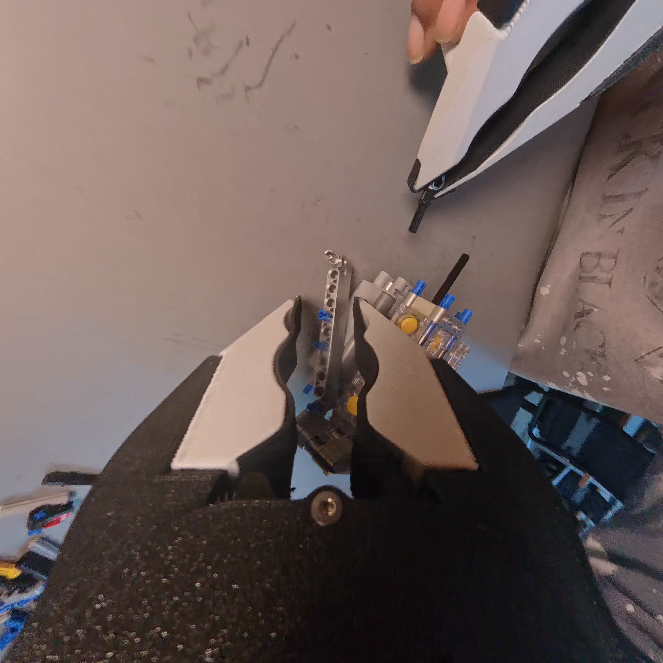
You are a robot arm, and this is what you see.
> Estimate the depth separation of pixel column 590, row 518 relative to pixel column 662, row 214. Reply in plain English.
2440 millimeters behind.
> How much is the distance from pixel column 592, row 498 to pixel column 590, row 518? Reply in plain English.
208 millimeters or so.
> Farther one, pixel column 132, row 206 or pixel column 126, row 611? Reply in plain English.
The farther one is pixel column 132, row 206.
